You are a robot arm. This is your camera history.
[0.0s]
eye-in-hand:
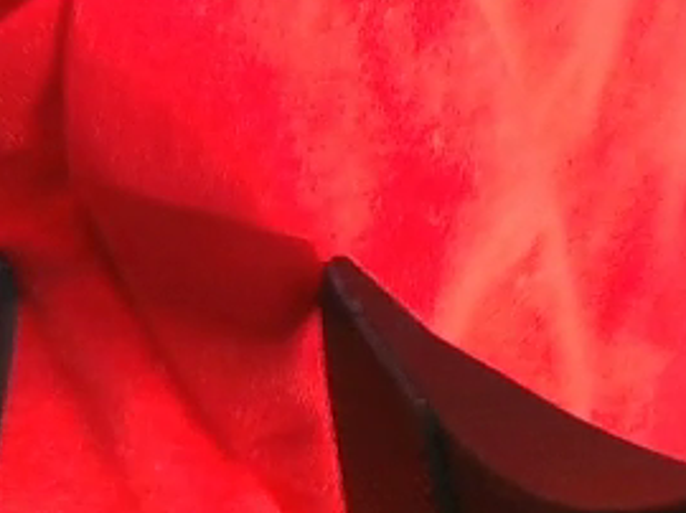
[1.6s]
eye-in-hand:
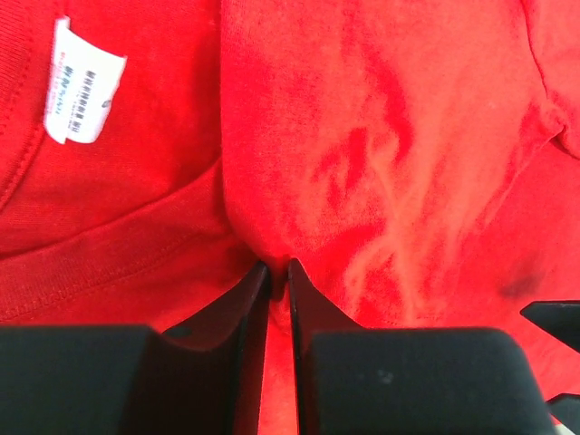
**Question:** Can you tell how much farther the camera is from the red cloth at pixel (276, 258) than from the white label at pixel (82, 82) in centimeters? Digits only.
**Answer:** 5.8

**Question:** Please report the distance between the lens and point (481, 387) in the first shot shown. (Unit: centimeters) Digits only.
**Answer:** 9.8

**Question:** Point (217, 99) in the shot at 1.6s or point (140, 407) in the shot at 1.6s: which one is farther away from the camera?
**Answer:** point (217, 99) in the shot at 1.6s

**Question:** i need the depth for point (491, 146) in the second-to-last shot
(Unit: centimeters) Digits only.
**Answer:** 17.0

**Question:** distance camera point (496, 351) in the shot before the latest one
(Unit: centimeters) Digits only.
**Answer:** 19.5

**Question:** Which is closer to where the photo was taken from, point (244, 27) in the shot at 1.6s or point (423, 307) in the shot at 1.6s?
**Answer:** point (244, 27) in the shot at 1.6s

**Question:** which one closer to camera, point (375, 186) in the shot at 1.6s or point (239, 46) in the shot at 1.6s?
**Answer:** point (239, 46) in the shot at 1.6s

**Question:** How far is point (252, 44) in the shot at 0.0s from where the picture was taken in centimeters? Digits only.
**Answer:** 13.9

